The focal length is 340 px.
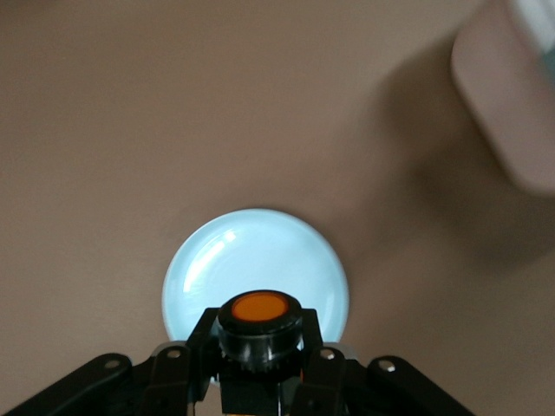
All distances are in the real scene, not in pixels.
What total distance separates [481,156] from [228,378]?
0.348 m

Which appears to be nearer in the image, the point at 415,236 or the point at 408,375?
the point at 408,375

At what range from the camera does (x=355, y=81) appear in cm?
35.4

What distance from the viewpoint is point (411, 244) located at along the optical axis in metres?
0.356

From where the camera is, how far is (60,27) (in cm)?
35.5

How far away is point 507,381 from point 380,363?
0.351 m

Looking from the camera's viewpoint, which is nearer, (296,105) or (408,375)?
(408,375)

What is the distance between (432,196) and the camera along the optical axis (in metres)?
0.355

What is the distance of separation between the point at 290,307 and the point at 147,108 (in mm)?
301

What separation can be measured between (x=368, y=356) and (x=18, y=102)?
461 mm

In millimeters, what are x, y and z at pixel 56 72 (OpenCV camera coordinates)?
(-238, -149, 355)

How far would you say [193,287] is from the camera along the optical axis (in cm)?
34.7

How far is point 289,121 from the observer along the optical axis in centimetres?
35.5

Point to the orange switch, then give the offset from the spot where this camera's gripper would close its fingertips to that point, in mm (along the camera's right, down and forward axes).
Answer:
(261,325), offset (3, -20, -41)

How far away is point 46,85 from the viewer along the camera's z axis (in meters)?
0.356

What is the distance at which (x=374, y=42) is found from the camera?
0.353 metres

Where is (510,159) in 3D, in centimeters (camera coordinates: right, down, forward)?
(23.3, -5.3, 33.7)

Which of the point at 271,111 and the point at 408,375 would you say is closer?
the point at 408,375
